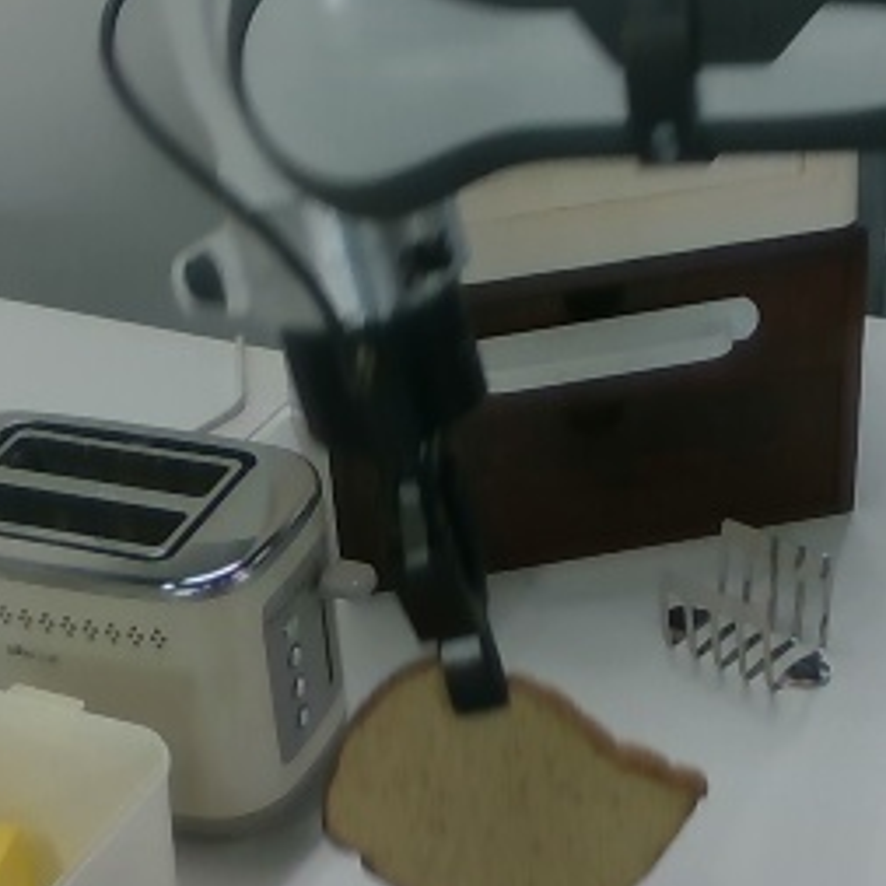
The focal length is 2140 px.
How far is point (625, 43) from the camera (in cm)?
61.8
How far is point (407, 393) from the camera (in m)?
0.810
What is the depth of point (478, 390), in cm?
83.0
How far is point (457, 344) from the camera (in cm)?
81.8
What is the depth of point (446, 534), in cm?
83.9
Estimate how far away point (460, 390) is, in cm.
82.1
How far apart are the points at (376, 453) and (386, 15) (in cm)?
22.0
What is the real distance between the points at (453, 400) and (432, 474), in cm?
3.0
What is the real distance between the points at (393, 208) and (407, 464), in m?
0.160
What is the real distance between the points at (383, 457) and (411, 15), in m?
0.222
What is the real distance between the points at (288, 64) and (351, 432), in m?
0.199
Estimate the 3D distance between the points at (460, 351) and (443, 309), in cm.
1.9
